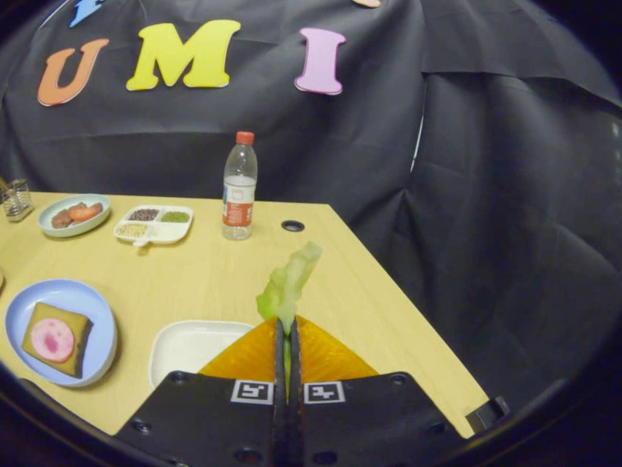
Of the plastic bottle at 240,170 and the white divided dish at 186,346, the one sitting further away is the plastic bottle.
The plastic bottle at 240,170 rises 23.6 cm from the table.
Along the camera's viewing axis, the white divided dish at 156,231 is 43.6 cm out.
